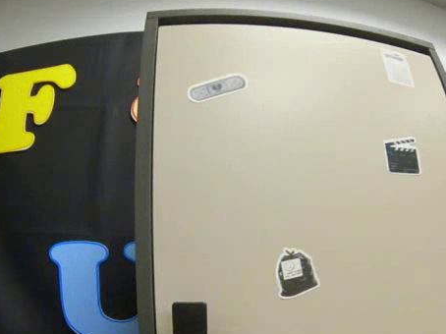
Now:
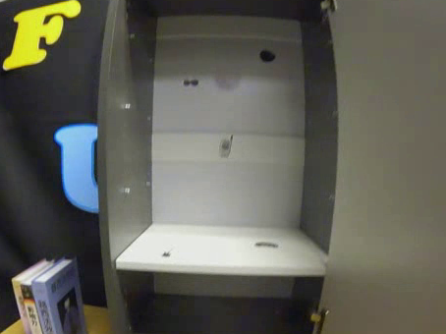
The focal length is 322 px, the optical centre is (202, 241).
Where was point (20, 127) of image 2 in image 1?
[6, 233]
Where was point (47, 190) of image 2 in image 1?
[44, 313]
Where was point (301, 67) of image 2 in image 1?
hidden
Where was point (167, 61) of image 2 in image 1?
hidden
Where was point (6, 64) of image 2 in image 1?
out of view
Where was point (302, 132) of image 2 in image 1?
hidden
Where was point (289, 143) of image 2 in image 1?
hidden
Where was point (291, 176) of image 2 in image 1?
hidden
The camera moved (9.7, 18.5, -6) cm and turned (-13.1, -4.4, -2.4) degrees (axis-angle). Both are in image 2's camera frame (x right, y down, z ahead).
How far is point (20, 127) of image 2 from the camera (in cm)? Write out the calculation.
In image 1: (6, 233)
Lens distortion: too large to triangulate
Estimated depth ≈ 80.9 cm
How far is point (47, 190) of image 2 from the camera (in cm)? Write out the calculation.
In image 1: (44, 313)
Lens distortion: too large to triangulate
Estimated depth ≈ 86.0 cm
